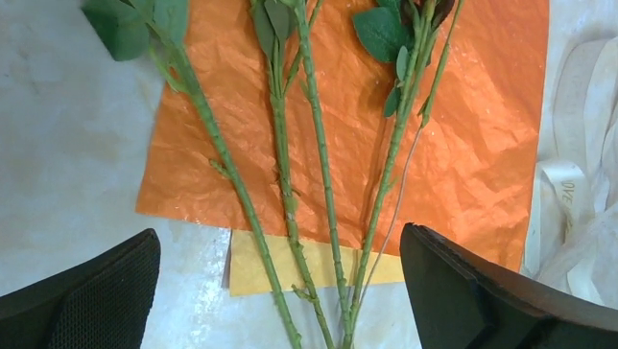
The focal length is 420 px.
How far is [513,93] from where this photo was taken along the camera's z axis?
0.319m

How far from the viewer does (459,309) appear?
108 millimetres

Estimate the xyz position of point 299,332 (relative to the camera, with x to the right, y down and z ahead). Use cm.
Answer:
(-0.6, 10.2, 26.6)

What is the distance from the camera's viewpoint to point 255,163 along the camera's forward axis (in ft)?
0.773

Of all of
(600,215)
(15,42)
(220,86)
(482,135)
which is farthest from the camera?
(600,215)

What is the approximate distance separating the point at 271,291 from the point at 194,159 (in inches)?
3.72

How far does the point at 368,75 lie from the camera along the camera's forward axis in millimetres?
267

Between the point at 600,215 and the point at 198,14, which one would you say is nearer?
the point at 198,14

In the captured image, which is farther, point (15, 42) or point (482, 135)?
point (482, 135)

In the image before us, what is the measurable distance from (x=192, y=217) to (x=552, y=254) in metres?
0.360

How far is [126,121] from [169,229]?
0.060 metres

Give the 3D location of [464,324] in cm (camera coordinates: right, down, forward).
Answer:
(3.9, 3.7, 10.4)

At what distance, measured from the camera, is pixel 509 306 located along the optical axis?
84 mm

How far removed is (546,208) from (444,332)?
336 mm

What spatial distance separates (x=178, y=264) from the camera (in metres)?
0.219

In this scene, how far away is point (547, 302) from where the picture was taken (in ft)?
0.269

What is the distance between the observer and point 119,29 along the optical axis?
0.179 meters

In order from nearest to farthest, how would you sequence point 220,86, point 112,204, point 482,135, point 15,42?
point 15,42, point 112,204, point 220,86, point 482,135

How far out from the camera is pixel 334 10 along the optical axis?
0.811 ft

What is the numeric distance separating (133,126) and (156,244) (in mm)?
84

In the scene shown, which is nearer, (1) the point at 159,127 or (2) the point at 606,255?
(1) the point at 159,127

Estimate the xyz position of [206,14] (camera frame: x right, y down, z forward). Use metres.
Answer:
(-0.053, -0.082, 0.211)

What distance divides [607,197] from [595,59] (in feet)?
0.487
